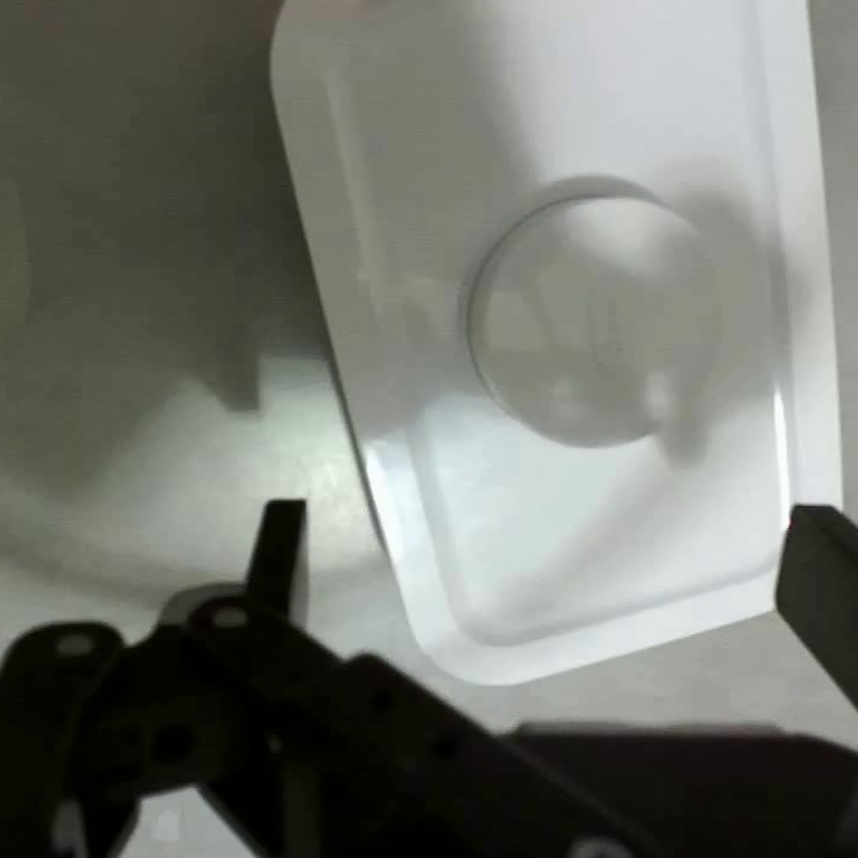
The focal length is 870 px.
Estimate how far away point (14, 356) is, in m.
0.202
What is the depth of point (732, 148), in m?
0.178
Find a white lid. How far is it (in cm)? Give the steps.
Position in the image: (554, 153)
Edges: (334, 346), (830, 307)
Span in pixels = sqrt((830 - 334)^2 + (346 - 307)^2) = 498 px
Physical span ≈ 10.9 cm
Depth = focal length * physical span / span in pixels = 870 * 10.9 / 498 = 19.0 cm
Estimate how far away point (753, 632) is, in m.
0.248
